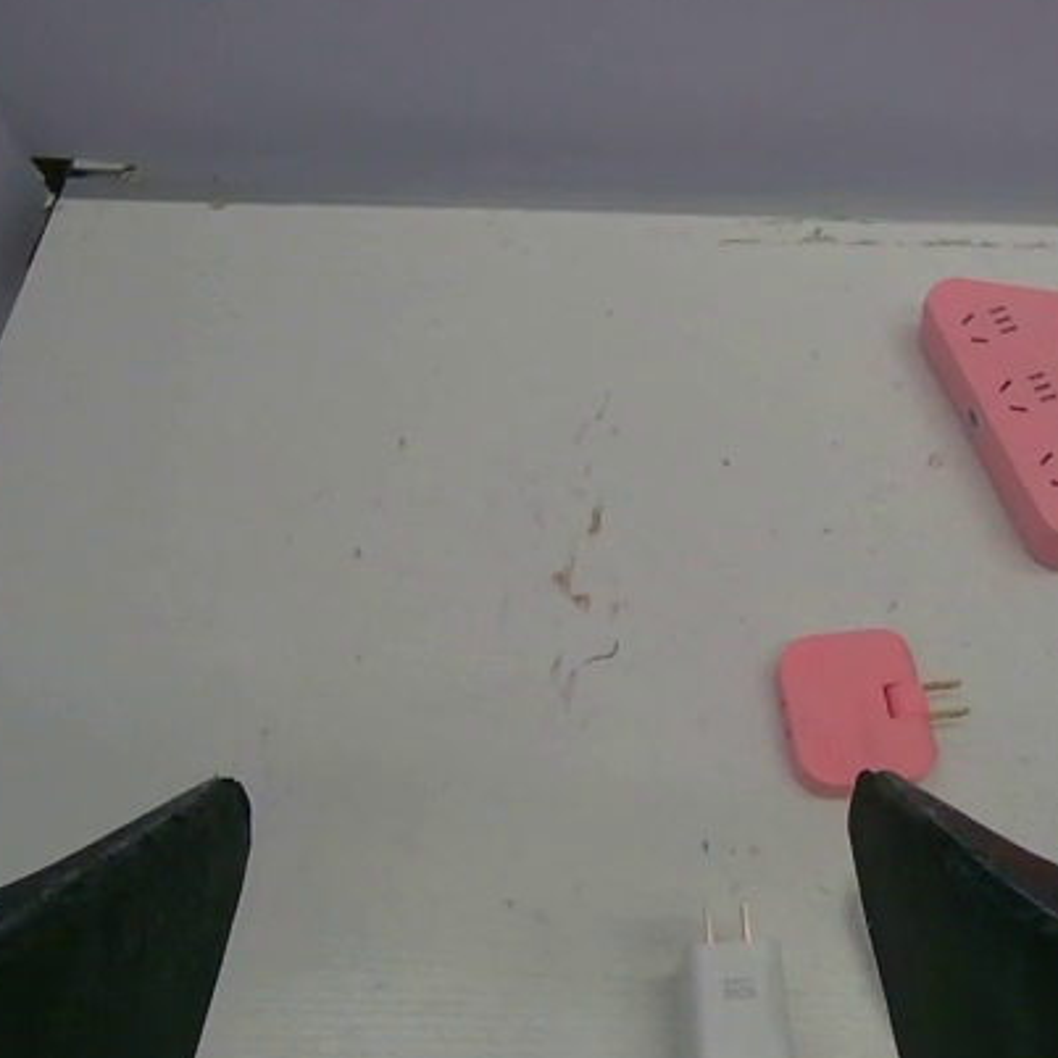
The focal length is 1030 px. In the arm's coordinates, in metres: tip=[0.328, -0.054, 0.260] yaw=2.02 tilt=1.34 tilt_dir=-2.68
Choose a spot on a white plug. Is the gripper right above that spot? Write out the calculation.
White plug: at (735, 980)
Spot straight below the gripper: (592, 1022)
Offset right in the picture ≈ 0.046 m
Offset up in the picture ≈ 0.006 m
Picture right, in the arm's axes = (cos(yaw), sin(yaw)) = (cos(2.02), sin(2.02)) = (-0.434, 0.901)
Picture up, in the arm's axes = (-sin(yaw), cos(yaw)) = (-0.901, -0.434)
Move = offset right * picture right + offset up * picture up = 0.046 * (-0.434, 0.901) + 0.006 * (-0.901, -0.434) = (-0.025, 0.039) m
New position = tip + move = (0.328, -0.054) + (-0.025, 0.039) = (0.303, -0.015) m
Length of the move = sqrt((-0.025)^2 + 0.039^2) = 0.046 m
Lined up (within 0.02 m)? 0.046 >= 0.02, so no
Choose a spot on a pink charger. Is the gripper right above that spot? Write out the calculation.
Pink charger: at (859, 711)
Spot straight below the gripper: (592, 1022)
Offset right in the picture ≈ 0.103 m
Offset up in the picture ≈ 0.113 m
Picture right, in the arm's axes = (cos(yaw), sin(yaw)) = (cos(2.02), sin(2.02)) = (-0.434, 0.901)
Picture up, in the arm's axes = (-sin(yaw), cos(yaw)) = (-0.901, -0.434)
Move = offset right * picture right + offset up * picture up = 0.103 * (-0.434, 0.901) + 0.113 * (-0.901, -0.434) = (-0.147, 0.044) m
New position = tip + move = (0.328, -0.054) + (-0.147, 0.044) = (0.181, -0.010) m
Length of the move = sqrt((-0.147)^2 + 0.044^2) = 0.153 m
Lined up (within 0.02 m)? 0.153 >= 0.02, so no
